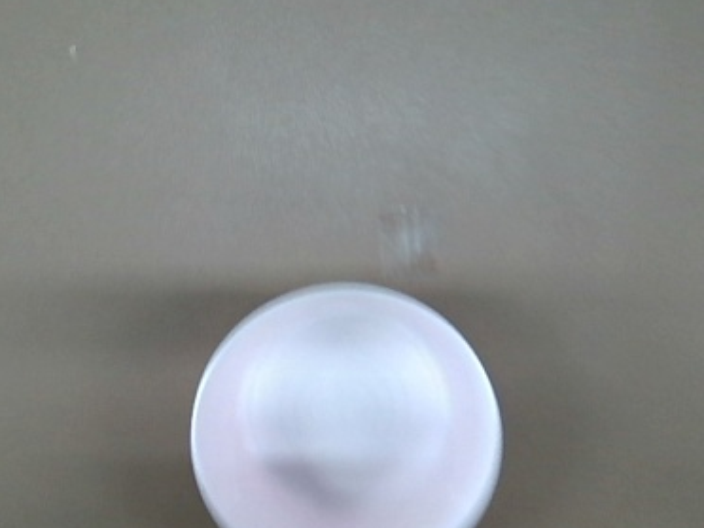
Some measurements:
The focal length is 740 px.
Prompt: Tell me the distance between the point at 38,133 and the pink bowl at 345,436.
Response: 185mm

Prompt: Estimate the distance from the camera to the pink bowl at 345,436.
Response: 321mm

Prompt: What depth does the camera see the point at 443,101 at?
Response: 313mm

